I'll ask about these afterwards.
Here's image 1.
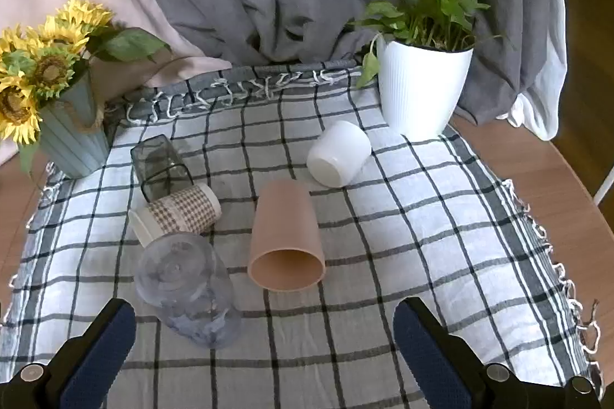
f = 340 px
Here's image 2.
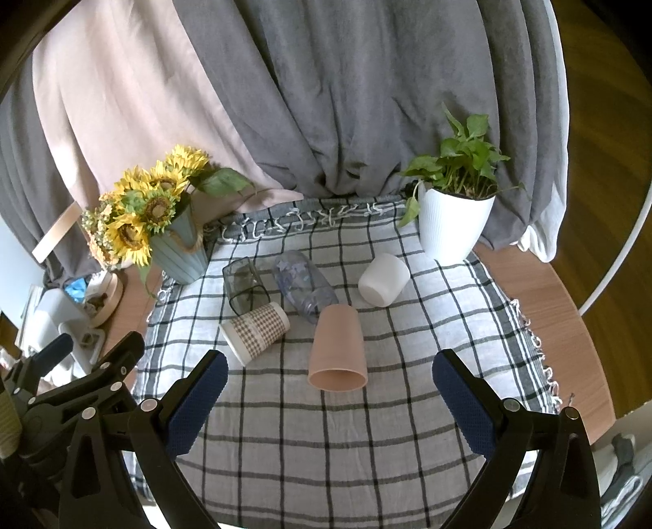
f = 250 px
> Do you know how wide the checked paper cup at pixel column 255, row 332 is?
2.3 inches
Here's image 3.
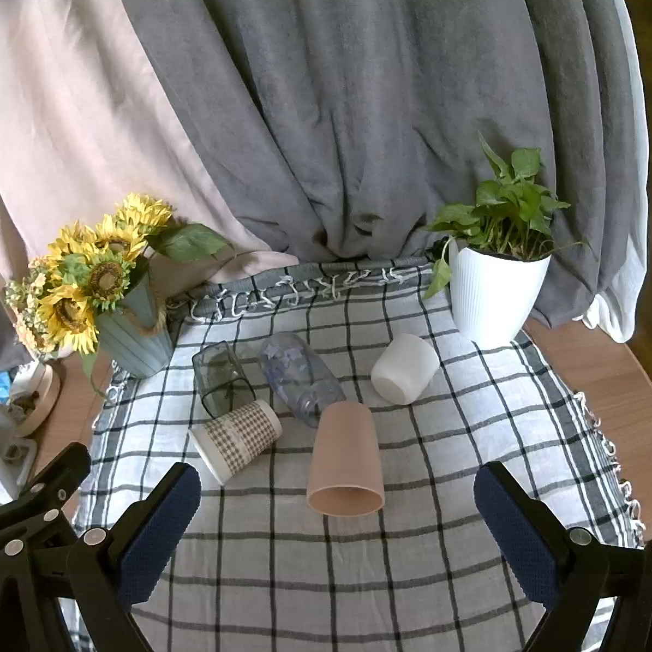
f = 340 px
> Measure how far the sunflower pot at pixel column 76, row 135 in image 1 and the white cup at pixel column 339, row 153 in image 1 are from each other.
15.1 inches
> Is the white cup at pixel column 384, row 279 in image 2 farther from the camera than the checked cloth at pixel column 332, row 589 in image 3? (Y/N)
Y
